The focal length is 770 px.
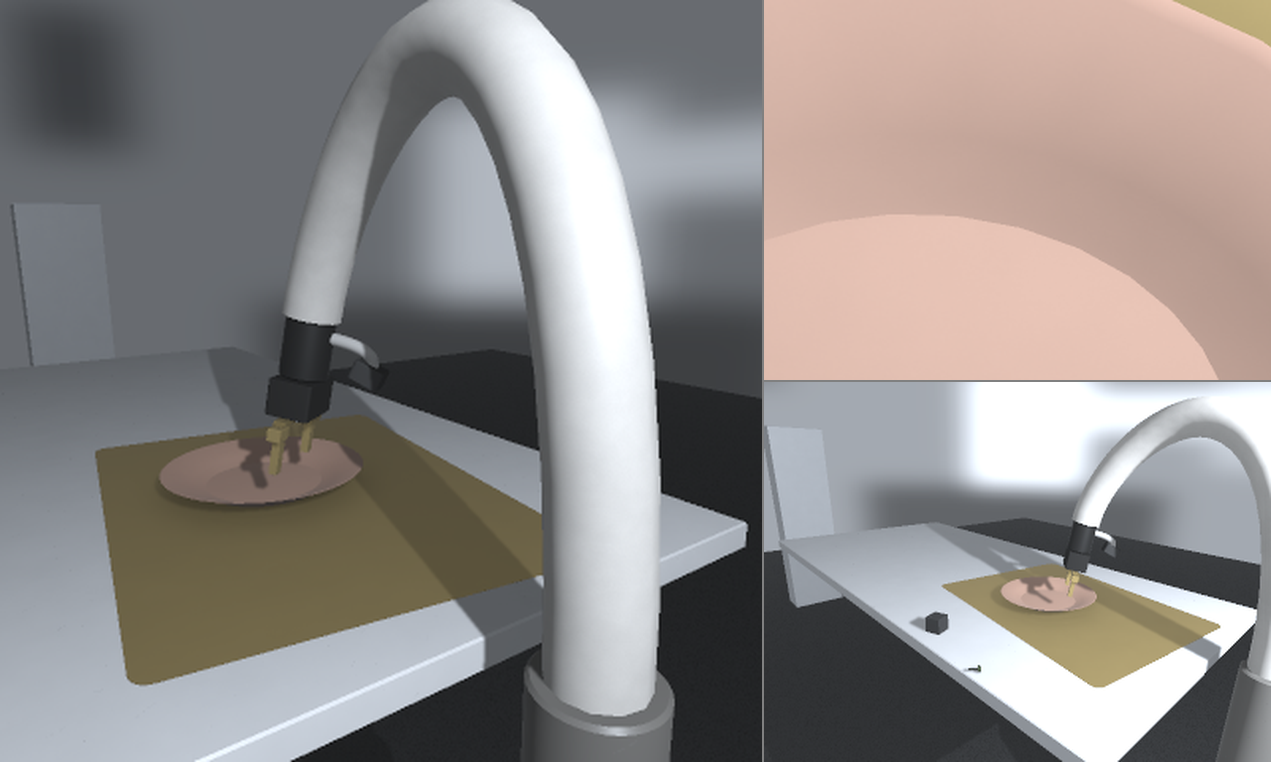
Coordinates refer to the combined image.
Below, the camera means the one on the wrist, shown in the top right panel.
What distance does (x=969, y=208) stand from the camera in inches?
5.76

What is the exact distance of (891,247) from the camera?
0.15m

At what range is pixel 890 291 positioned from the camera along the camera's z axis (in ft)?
0.51

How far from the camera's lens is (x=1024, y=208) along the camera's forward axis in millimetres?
146

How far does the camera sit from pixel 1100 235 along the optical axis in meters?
0.15

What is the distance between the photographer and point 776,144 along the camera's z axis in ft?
0.44

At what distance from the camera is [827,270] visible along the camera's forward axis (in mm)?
153
